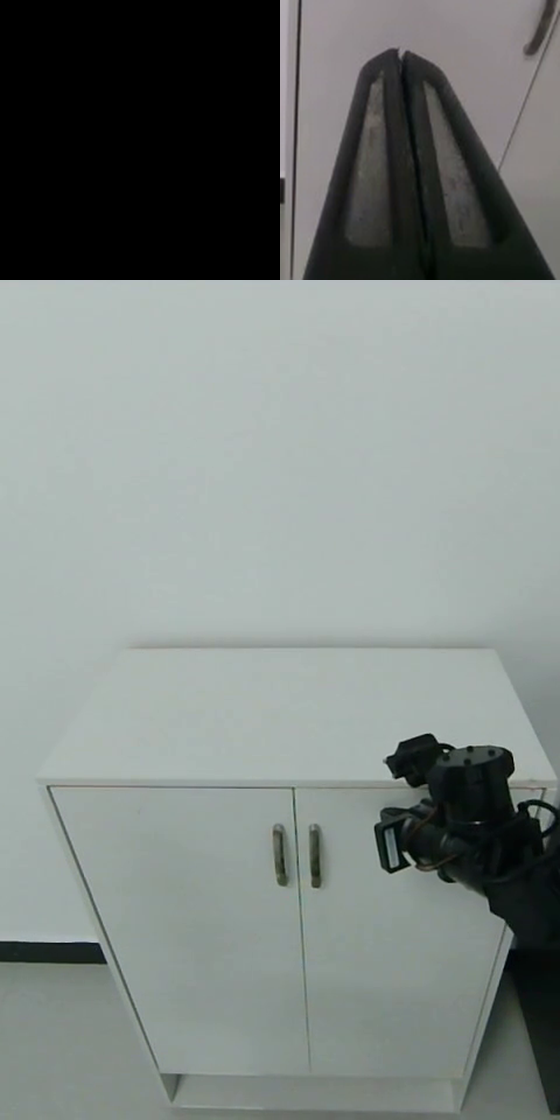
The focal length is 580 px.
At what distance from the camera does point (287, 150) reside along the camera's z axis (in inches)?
24.02

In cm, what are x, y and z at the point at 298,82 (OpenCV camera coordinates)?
(-11.8, -5.6, 54.5)

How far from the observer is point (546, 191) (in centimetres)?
72.4

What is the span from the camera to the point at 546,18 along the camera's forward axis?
1.723 ft

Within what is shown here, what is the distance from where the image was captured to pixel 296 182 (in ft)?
2.142

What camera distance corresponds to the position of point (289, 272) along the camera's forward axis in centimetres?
79.8

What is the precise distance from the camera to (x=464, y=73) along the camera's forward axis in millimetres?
568

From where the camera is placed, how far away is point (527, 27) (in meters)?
0.541

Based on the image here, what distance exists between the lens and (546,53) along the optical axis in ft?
1.858

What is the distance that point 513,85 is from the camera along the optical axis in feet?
1.944
